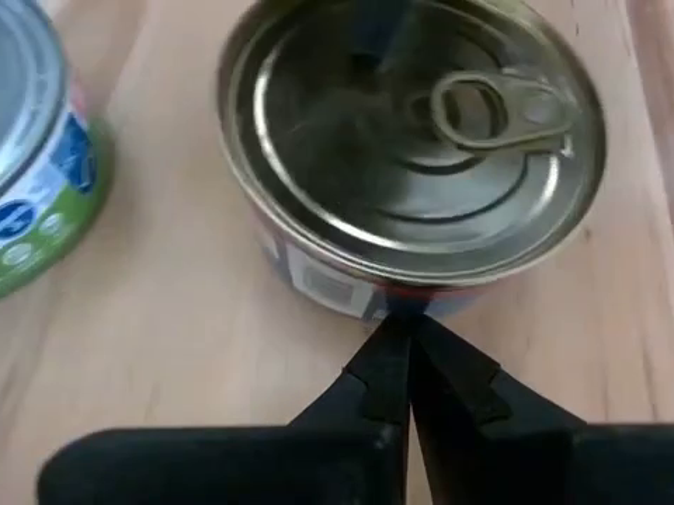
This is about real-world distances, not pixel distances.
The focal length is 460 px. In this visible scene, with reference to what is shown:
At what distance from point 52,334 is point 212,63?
9.7 cm

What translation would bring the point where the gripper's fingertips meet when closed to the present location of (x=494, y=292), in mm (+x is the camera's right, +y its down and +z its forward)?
(27, -7, 22)

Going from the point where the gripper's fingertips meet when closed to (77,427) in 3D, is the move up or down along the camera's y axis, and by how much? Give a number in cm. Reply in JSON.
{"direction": "down", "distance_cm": 2.3}

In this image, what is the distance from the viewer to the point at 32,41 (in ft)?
0.364

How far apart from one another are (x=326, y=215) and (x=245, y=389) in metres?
0.054

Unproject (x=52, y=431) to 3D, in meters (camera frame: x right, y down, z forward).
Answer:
(-0.066, 0.042, 0.110)

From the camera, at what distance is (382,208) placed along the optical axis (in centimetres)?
8.9

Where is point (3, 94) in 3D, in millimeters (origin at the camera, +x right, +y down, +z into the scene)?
(-74, -35, 106)

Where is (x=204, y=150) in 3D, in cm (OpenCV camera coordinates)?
(-4.0, -3.1, 14.3)

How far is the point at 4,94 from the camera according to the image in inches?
4.18

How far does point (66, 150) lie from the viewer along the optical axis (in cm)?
11.0

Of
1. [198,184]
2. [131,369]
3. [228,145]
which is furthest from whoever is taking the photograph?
[198,184]

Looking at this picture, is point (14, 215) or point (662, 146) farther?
point (662, 146)

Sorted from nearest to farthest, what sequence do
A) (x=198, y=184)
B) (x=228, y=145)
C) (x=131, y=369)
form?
(x=228, y=145) → (x=131, y=369) → (x=198, y=184)

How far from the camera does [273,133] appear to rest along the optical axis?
93 millimetres

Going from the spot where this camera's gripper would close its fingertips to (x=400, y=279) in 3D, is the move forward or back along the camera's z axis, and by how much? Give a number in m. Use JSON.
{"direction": "back", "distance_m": 0.025}

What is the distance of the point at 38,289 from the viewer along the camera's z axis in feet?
0.403

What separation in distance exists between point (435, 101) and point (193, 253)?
7.7 cm

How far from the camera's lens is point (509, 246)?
0.087 m

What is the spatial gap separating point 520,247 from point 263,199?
50 millimetres

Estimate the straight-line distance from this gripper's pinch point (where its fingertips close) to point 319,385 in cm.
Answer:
3.0

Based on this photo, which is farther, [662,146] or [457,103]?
[662,146]

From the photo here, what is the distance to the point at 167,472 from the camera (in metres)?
0.036

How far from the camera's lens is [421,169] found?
0.092 m

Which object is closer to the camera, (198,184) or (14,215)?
(14,215)
